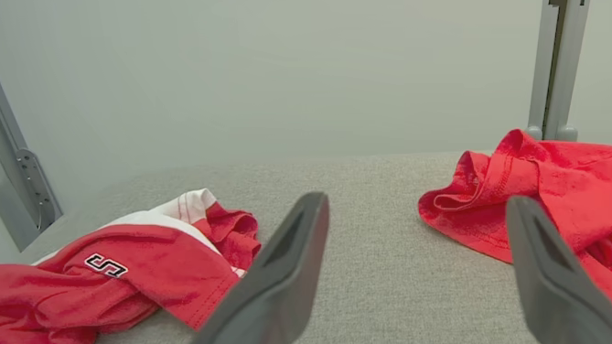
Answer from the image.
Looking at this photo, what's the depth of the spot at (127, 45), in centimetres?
About 85.3 cm.
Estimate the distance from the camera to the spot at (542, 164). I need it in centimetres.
About 31.5 cm.
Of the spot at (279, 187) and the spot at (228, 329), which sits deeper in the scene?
The spot at (279, 187).
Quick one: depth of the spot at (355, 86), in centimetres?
About 82.7 cm.
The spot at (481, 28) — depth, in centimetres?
About 74.5 cm.
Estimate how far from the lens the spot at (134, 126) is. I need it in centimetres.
About 92.7 cm.
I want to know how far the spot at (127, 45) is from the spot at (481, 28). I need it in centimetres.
About 61.5 cm.
